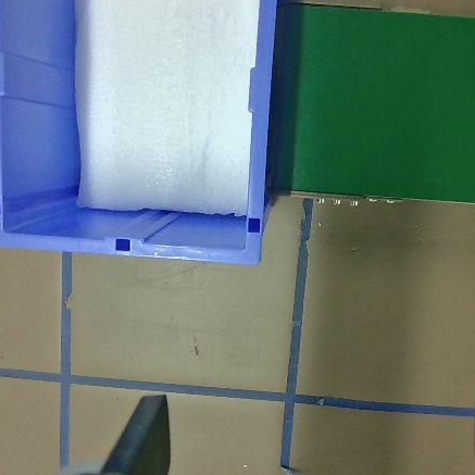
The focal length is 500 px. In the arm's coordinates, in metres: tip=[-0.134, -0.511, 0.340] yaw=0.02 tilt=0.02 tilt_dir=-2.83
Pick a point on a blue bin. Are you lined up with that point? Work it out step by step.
Blue bin: pixel (33, 154)
Spot straight below the gripper: (300, 240)
Error right in the picture ≈ -0.213 m
Error up in the picture ≈ 0.088 m
Picture right, in the arm's axes = (cos(yaw), sin(yaw)) = (cos(0.02), sin(0.02)) = (1.000, 0.020)
Picture up, in the arm's axes = (-sin(yaw), cos(yaw)) = (-0.020, 1.000)
Move = error right × picture right + error up × picture up = -0.213 × (1.000, 0.020) + 0.088 × (-0.020, 1.000) = (-0.215, 0.084) m
Goal = tip + move = (-0.134, -0.511) + (-0.215, 0.084) = (-0.349, -0.427) m
Distance to move = √((-0.215)² + 0.084²) = 0.231 m
Lined up (within 0.02 m)? 0.231 ≥ 0.02, so no
